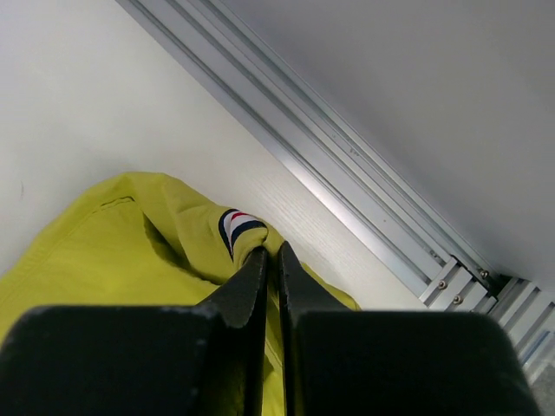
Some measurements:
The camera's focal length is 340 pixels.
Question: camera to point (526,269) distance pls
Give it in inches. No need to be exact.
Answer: 16 inches

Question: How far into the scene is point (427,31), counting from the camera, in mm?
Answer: 227 millimeters

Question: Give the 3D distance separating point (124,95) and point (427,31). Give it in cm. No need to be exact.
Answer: 30 centimeters

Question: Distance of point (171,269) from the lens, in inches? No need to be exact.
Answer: 13 inches

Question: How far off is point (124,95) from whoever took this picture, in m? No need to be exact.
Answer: 0.36 meters

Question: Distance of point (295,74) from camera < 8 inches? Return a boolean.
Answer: false

